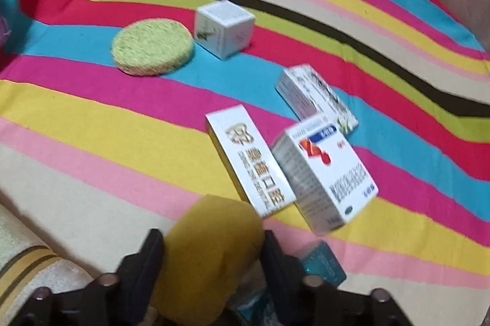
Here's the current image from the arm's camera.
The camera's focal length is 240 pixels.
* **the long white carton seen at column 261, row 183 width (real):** 3 centimetres
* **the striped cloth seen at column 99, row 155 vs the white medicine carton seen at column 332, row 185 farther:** the striped cloth
